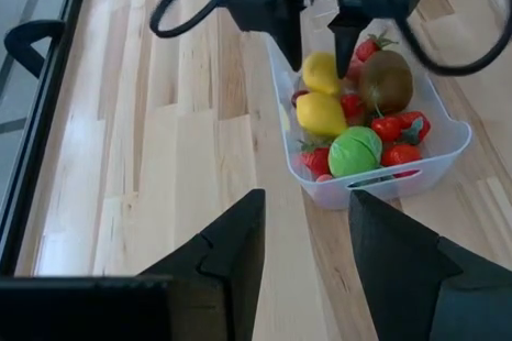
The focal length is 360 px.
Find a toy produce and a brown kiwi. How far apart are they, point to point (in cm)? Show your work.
Toy produce: pixel (356, 147), depth ≈ 30.3 cm
Brown kiwi: pixel (387, 77), depth ≈ 33.1 cm
Offset in the image plane ≈ 7.4 cm
Depth offset = 33.1 - 30.3 = 2.8 cm
Straight-line distance = √(offset in the image plane² + depth offset²) = √(7.4² + 2.8²) = 7.9 cm
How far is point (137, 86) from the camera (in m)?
0.471
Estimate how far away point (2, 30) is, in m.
2.195
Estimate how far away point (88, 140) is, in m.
0.442
